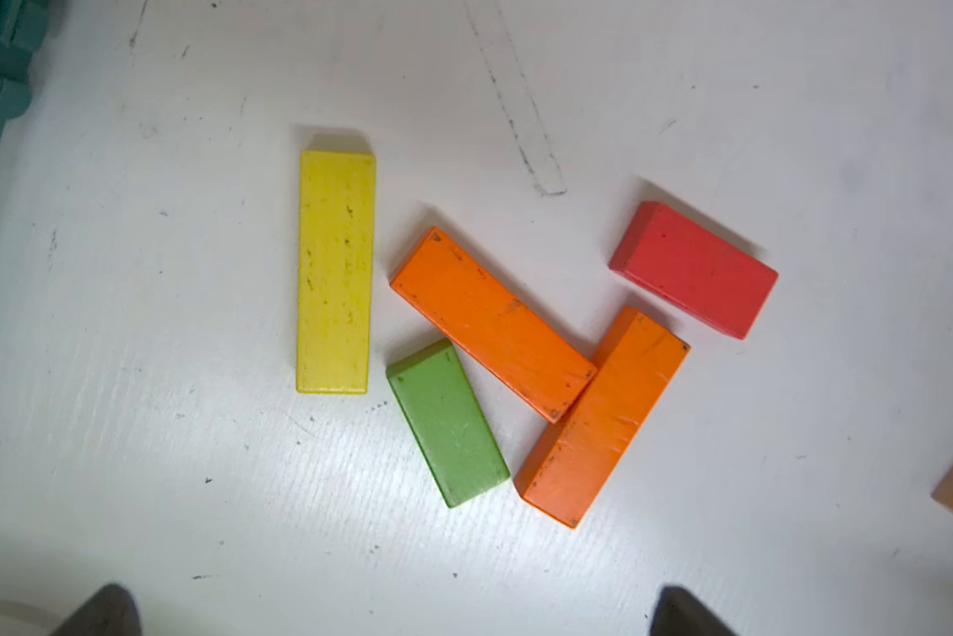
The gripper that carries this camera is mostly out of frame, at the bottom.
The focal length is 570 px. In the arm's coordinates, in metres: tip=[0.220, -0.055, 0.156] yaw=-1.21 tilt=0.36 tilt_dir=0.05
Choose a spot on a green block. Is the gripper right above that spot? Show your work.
Green block: pixel (429, 385)
Going straight down, the gripper lands at: (359, 387)
Offset right in the image: about 0.029 m
Offset up in the image: about 0.000 m
Image right, in the arm's axes = (cos(yaw), sin(yaw)) = (cos(-1.21), sin(-1.21)) = (0.353, -0.936)
Image up, in the arm's axes = (-sin(yaw), cos(yaw)) = (0.936, 0.353)
Move = offset right * image right + offset up * image up = 0.029 * (0.353, -0.936) + 0.000 * (0.936, 0.353) = (0.010, -0.027) m
Target = tip + move = (0.220, -0.055) + (0.010, -0.027) = (0.230, -0.082) m
Length of the move = sqrt(0.010^2 + (-0.027)^2) = 0.029 m
Lined up (within 0.02 m)? 0.029 >= 0.02, so no
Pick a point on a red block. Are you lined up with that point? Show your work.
Red block: pixel (671, 254)
Going straight down, the gripper lands at: (359, 387)
Offset right in the image: about 0.125 m
Offset up in the image: about 0.049 m
Image right, in the arm's axes = (cos(yaw), sin(yaw)) = (cos(-1.21), sin(-1.21)) = (0.353, -0.936)
Image up, in the arm's axes = (-sin(yaw), cos(yaw)) = (0.936, 0.353)
Move = offset right * image right + offset up * image up = 0.125 * (0.353, -0.936) + 0.049 * (0.936, 0.353) = (0.090, -0.100) m
Target = tip + move = (0.220, -0.055) + (0.090, -0.100) = (0.310, -0.155) m
Length of the move = sqrt(0.090^2 + (-0.100)^2) = 0.135 m
Lined up (within 0.02 m)? 0.135 >= 0.02, so no
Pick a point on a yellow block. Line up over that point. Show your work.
Yellow block: pixel (339, 177)
Going straight down, the gripper lands at: (359, 387)
Offset right in the image: about -0.006 m
Offset up in the image: about 0.077 m
Image right, in the arm's axes = (cos(yaw), sin(yaw)) = (cos(-1.21), sin(-1.21)) = (0.353, -0.936)
Image up, in the arm's axes = (-sin(yaw), cos(yaw)) = (0.936, 0.353)
Move = offset right * image right + offset up * image up = -0.006 * (0.353, -0.936) + 0.077 * (0.936, 0.353) = (0.070, 0.033) m
Target = tip + move = (0.220, -0.055) + (0.070, 0.033) = (0.290, -0.022) m
Length of the move = sqrt(0.070^2 + 0.033^2) = 0.077 m
Lined up to begin with (within 0.02 m)? 0.077 >= 0.02, so no
